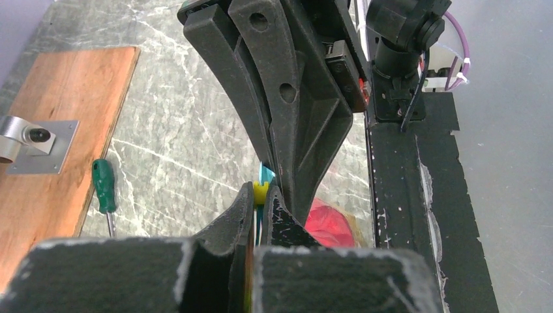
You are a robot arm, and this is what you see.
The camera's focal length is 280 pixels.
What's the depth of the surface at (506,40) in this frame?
17.4 inches.
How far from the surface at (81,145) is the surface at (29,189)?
3.9 inches.
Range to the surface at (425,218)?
13.7 inches.
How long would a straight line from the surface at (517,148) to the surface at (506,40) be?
7.6 inches.
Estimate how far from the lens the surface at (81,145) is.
18.0 inches.
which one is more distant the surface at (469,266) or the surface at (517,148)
The surface at (517,148).
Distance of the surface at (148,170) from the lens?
17.1 inches.
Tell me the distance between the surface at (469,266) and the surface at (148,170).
17.6 inches.
